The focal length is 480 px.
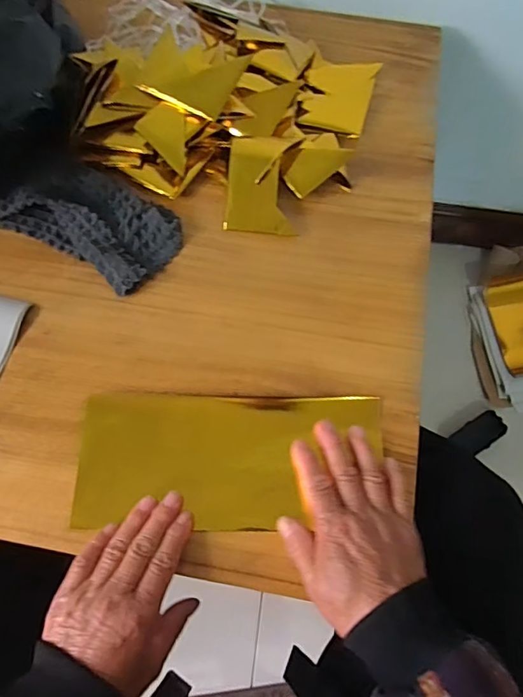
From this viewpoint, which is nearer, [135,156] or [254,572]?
[254,572]

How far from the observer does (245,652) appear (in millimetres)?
739

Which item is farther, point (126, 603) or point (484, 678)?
point (126, 603)

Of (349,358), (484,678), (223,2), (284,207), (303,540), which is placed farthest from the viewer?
(223,2)

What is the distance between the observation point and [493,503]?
444 mm

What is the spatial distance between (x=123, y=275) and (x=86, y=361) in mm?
86

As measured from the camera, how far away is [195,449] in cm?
41.3

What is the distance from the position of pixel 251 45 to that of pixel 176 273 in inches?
10.60

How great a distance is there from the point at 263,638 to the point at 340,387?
1.745ft

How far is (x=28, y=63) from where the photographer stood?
1.517 ft

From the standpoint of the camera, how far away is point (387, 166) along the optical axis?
512mm

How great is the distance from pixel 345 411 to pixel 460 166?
67.4cm

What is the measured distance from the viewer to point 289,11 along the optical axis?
60.4cm

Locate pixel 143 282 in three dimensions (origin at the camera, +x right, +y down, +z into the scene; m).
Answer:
(-0.112, -0.063, 0.456)

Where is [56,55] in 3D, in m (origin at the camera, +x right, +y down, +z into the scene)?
(-0.206, -0.295, 0.483)

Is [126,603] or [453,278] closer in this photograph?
[126,603]

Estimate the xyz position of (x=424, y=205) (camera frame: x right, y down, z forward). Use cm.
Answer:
(16.6, -14.6, 49.2)

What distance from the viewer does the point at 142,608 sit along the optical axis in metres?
0.328

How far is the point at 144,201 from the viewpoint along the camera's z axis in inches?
18.93

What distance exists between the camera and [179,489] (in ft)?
1.331

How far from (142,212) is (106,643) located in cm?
36.3

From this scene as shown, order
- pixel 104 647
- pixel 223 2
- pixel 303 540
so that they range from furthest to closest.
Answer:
pixel 223 2 → pixel 303 540 → pixel 104 647

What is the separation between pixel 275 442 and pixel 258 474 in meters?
0.031
